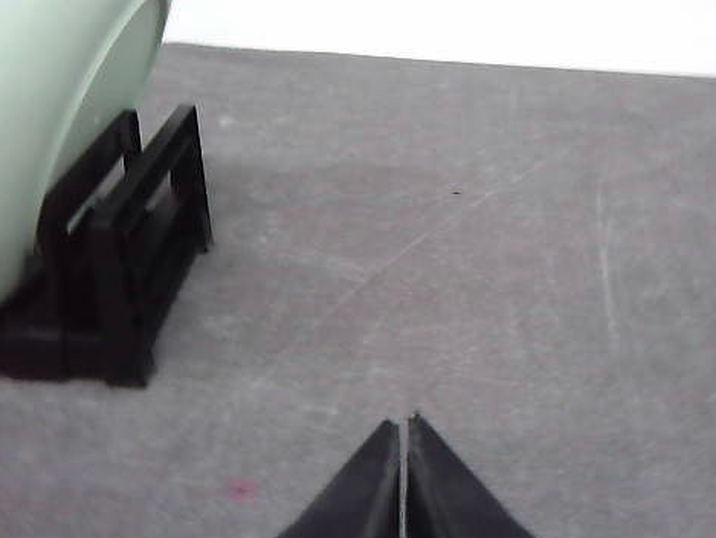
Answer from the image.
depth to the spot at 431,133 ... 54.2 cm
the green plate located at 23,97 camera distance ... 21.6 cm
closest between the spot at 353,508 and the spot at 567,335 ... the spot at 353,508
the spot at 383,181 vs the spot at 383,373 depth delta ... 16.4 cm
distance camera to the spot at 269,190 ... 45.0 cm
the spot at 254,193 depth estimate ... 44.7 cm
